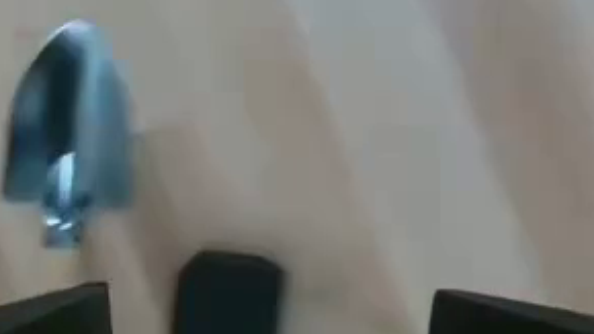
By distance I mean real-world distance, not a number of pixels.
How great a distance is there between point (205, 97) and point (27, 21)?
73 millimetres

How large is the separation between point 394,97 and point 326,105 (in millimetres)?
23

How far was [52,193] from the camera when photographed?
0.219 m

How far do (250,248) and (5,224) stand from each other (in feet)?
0.321

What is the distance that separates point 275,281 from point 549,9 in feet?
0.418

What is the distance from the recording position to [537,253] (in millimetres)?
238

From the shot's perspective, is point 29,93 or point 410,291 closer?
point 29,93

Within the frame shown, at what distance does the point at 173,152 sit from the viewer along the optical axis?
9.50 inches

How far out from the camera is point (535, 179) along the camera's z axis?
23.5 cm

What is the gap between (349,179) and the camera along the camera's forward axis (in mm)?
239

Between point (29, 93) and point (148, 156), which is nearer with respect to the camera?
point (29, 93)

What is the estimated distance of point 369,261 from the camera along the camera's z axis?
0.242 meters

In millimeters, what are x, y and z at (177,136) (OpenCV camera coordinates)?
(-44, -11, 241)

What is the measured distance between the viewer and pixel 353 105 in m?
0.236

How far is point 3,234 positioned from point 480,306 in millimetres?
208

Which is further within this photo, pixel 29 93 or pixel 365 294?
pixel 365 294

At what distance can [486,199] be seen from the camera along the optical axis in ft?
0.776

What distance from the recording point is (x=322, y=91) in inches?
9.28

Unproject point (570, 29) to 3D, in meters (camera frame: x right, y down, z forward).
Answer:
(0.087, -0.044, 0.229)

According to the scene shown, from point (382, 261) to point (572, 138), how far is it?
7.4cm

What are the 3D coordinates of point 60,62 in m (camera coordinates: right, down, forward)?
(-0.080, -0.035, 0.219)
